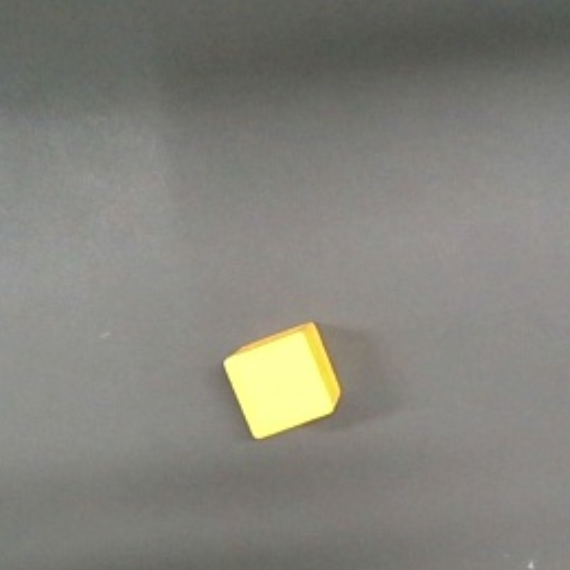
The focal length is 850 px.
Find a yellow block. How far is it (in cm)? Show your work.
Position in the image: (281, 375)
Edges: (268, 339), (299, 423)
Size in the image = √((299 - 268)² + (423 - 339)²) = 90 px
Real size ≈ 5.2 cm
Distance from the camera = focal length · real size / size in the image = 850 · 5.2 / 90 = 49.1 cm
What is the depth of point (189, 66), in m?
0.510
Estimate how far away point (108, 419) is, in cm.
54.9
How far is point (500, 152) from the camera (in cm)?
50.9
